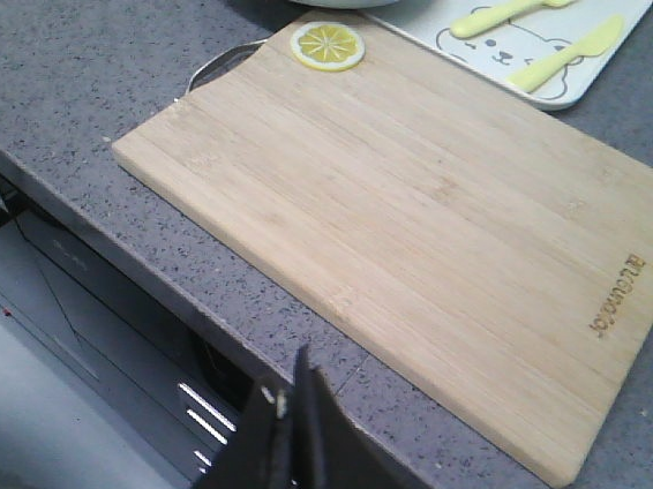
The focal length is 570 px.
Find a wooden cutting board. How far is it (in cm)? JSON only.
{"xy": [470, 235], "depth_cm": 35.3}
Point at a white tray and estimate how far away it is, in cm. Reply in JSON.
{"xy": [528, 37], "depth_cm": 49.3}
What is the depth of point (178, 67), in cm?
44.8
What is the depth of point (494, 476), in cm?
29.0
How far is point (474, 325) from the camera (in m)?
0.318
